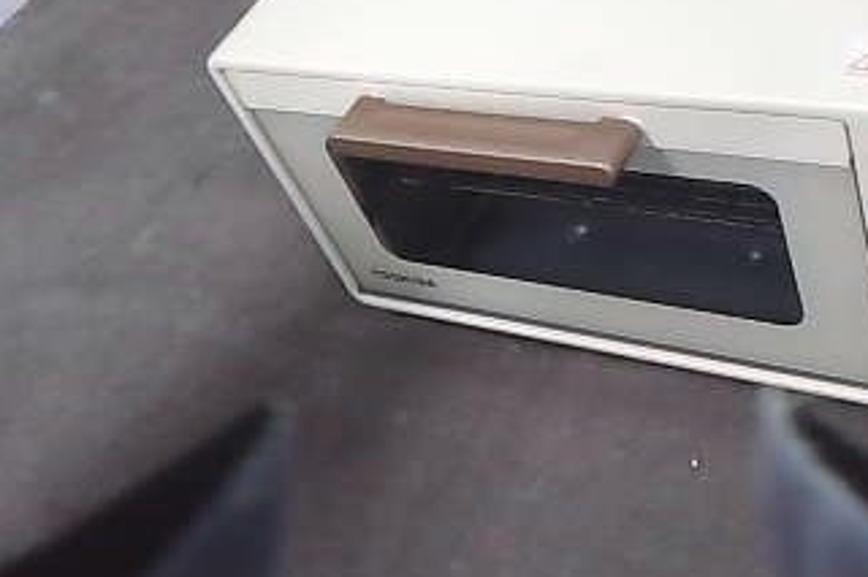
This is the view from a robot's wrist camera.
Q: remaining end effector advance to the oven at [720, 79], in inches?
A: approx. 12.3 inches
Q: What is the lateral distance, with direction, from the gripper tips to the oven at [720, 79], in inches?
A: right 2.6 inches
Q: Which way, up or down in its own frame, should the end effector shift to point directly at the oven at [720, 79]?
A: down
